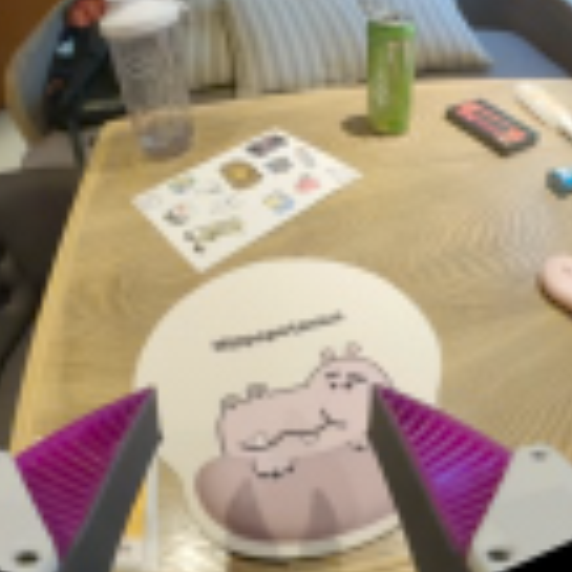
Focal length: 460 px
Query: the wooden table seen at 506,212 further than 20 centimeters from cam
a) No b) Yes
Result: b
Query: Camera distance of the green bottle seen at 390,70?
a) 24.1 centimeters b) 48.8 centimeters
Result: b
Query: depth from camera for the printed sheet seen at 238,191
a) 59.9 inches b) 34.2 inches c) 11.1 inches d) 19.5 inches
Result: d
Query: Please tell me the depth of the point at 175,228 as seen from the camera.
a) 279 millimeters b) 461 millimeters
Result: b
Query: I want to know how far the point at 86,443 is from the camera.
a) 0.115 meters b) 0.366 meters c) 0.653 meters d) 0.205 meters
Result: a
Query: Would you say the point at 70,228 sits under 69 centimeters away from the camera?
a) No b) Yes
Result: b
